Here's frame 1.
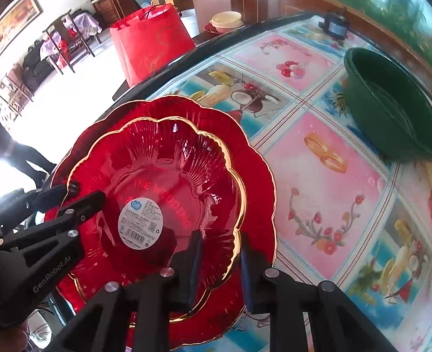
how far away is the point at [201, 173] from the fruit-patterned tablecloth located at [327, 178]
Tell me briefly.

0.129 m or so.

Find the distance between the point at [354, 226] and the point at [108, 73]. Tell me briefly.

Straight line: 2.258 m.

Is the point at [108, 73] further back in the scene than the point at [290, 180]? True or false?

true

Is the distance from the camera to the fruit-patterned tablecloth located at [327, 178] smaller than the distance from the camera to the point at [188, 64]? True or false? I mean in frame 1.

true

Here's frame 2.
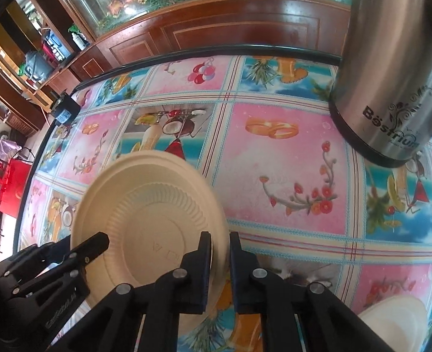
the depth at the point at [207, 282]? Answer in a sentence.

It's about 0.075 m away.

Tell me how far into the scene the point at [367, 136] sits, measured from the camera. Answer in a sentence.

That's 0.122 m.

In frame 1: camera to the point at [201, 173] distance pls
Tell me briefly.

Depth: 0.158 m.

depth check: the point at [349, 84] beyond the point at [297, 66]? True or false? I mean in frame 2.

false

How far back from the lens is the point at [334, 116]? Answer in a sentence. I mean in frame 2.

Its depth is about 0.157 m.

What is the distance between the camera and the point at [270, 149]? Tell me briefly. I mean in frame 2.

0.168 m, roughly.

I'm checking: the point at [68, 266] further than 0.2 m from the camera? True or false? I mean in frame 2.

false

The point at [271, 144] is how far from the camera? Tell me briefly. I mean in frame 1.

Around 0.190 m.

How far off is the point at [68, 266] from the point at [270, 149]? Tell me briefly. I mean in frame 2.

Around 0.195 m.

